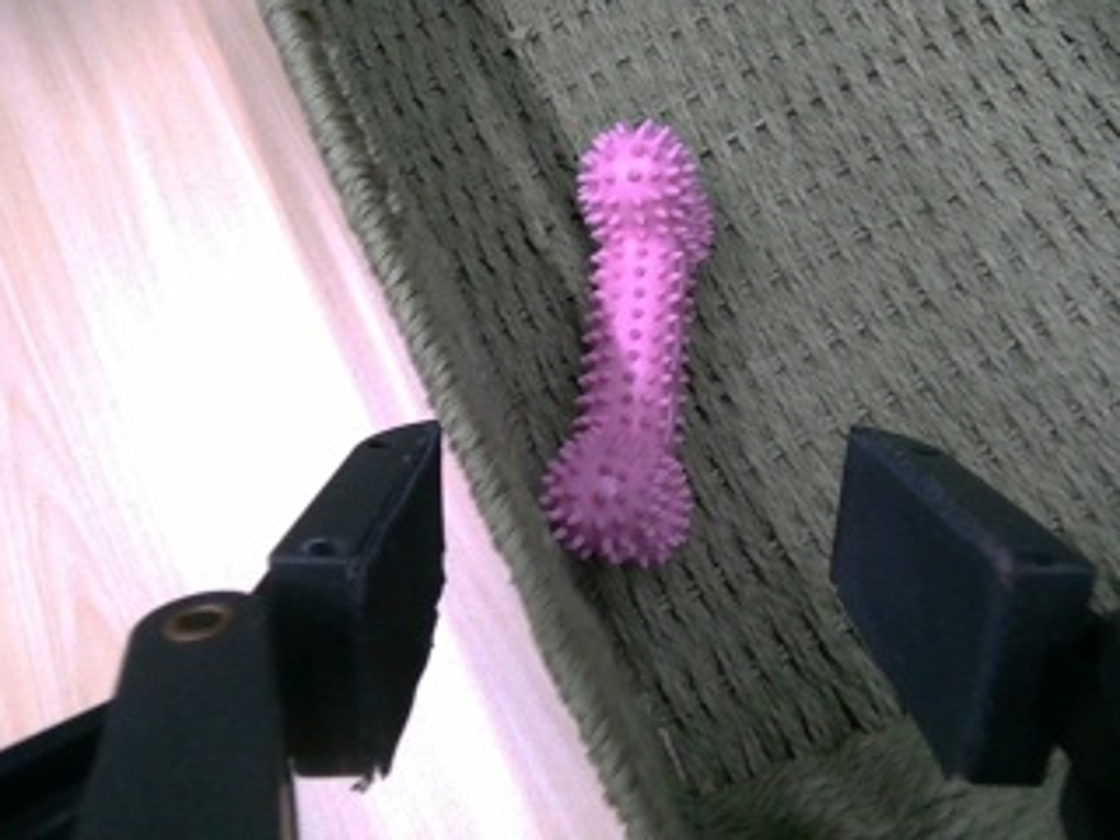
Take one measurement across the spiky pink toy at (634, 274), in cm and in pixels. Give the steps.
True size ≈ 11.9 cm
Edges: (612, 562), (646, 119)
Apparent size = √((646 − 612)² + (562 − 119)²) = 444 px
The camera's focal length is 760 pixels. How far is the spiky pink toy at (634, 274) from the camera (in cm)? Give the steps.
Depth = focal length × true size / apparent size = 760 × 11.9 / 444 = 20.4 cm
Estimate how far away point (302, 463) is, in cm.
26.1
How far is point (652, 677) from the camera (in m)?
0.228
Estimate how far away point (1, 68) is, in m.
0.314
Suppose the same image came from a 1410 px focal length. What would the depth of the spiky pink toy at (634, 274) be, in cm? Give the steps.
Depth = focal length × true size / apparent size = 1410 × 11.9 / 444 = 37.8 cm
